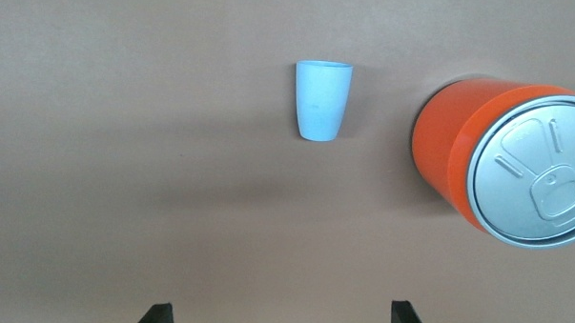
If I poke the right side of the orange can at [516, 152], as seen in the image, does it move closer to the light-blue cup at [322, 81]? yes
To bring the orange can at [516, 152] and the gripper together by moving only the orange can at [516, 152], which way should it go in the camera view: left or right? left
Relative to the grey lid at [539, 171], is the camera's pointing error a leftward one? yes
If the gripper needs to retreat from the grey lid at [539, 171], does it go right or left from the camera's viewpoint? left
